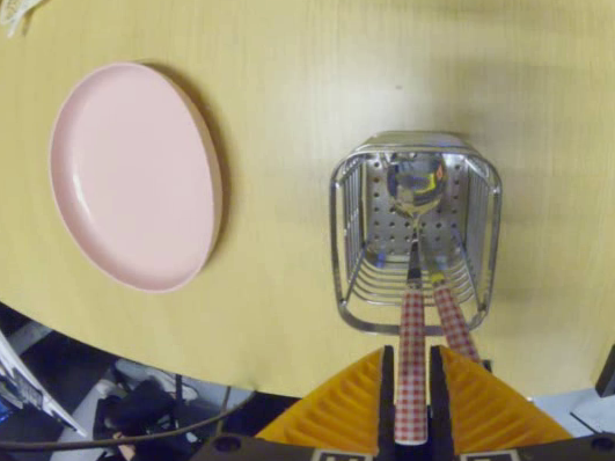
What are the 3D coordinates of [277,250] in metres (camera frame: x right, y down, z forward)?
(-0.025, 0.018, 0.298)

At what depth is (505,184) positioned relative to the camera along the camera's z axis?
9.27 inches

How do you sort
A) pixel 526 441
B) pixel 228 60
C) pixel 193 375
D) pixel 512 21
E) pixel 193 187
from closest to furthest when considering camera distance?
pixel 526 441, pixel 512 21, pixel 228 60, pixel 193 187, pixel 193 375

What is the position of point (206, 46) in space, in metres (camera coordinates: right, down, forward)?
(-0.092, -0.158, 0.256)

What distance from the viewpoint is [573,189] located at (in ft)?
0.730

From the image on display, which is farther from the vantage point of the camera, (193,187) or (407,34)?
(193,187)

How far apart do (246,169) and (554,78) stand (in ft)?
0.792

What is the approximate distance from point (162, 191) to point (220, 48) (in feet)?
0.465

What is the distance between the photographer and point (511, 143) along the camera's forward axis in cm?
22.4

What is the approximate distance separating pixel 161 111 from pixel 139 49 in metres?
0.076

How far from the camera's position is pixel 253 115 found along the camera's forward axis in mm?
266

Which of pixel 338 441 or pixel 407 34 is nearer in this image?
pixel 338 441

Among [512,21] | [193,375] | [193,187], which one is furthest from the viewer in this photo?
[193,375]

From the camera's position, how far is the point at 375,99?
0.784 feet

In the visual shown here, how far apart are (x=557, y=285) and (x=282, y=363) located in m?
0.261

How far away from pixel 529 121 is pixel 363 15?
0.488 feet

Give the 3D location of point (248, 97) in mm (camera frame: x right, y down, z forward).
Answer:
(-50, -110, 262)

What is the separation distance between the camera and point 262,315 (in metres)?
0.324

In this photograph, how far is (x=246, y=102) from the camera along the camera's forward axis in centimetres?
26.4

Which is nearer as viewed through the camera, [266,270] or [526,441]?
[526,441]

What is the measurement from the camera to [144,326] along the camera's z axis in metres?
0.373

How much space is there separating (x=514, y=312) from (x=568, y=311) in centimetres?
5.1

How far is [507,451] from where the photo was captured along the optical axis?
0.199 ft
